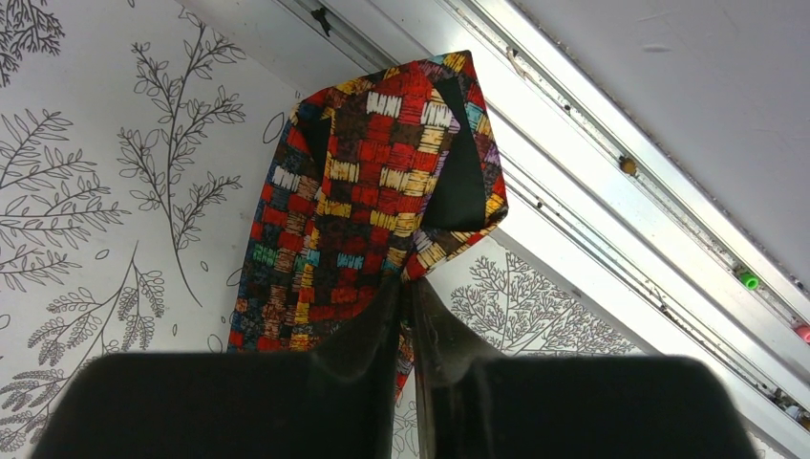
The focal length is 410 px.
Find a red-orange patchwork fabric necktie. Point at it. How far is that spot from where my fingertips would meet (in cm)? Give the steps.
Where the fingertips would meet: at (406, 285), depth: about 14.9 cm
Red-orange patchwork fabric necktie: at (383, 198), depth: about 12.5 cm
Forward = object depth - fingertip depth = 12.5 - 14.9 = -2.4 cm
Right of the fingertips: about -0.7 cm
Down from the fingertips: about -2.9 cm
Straight-line distance = sqrt(forward^2 + right^2 + down^2) = sqrt((-2.4)^2 + (-0.7)^2 + (-2.9)^2) = 3.8 cm
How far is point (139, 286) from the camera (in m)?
0.147
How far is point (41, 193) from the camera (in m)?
0.133
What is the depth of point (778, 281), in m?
0.181
